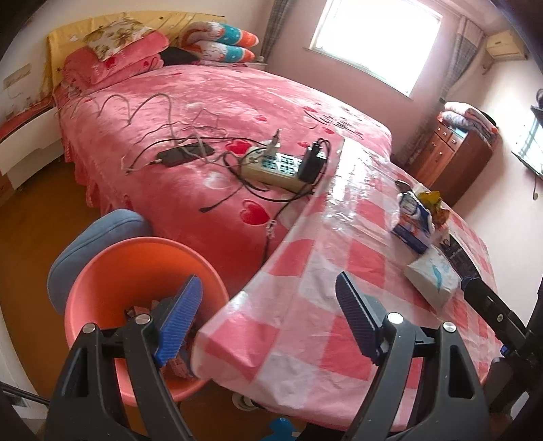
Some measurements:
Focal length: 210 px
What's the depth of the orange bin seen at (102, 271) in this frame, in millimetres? 207 millimetres
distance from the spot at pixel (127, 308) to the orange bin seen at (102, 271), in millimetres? 120 millimetres
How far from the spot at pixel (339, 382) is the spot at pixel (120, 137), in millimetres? 680 millimetres
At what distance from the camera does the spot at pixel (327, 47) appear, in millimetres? 1986 millimetres
